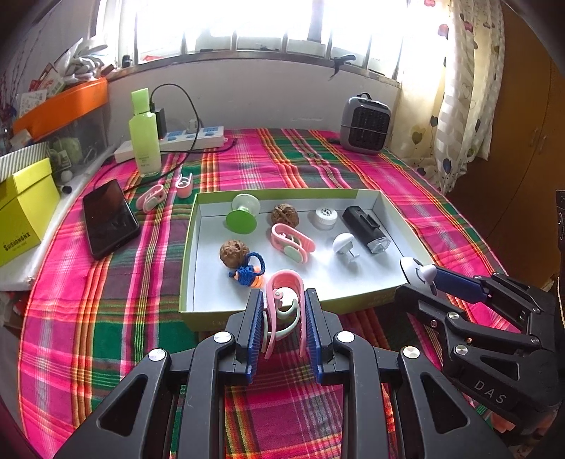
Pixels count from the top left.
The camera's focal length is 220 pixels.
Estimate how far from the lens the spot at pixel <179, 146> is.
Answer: roughly 15.0 in
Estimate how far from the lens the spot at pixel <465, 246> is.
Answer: roughly 10.6 in
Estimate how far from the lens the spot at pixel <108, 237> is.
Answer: roughly 8.0 in
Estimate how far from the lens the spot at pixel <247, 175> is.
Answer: roughly 13.0 in
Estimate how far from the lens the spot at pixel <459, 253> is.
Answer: roughly 10.1 in
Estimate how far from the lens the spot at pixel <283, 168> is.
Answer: roughly 13.8 in
